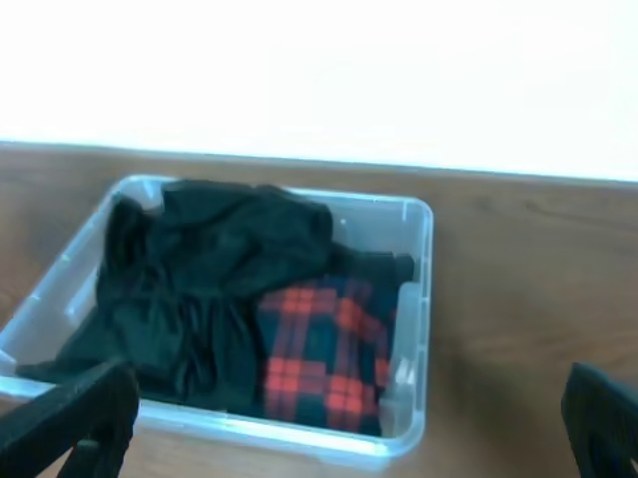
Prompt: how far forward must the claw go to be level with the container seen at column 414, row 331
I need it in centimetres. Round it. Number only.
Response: 26

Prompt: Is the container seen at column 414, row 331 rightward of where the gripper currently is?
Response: Yes.

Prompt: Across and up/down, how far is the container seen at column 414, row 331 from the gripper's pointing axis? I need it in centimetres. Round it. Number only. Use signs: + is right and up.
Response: (6, -18)

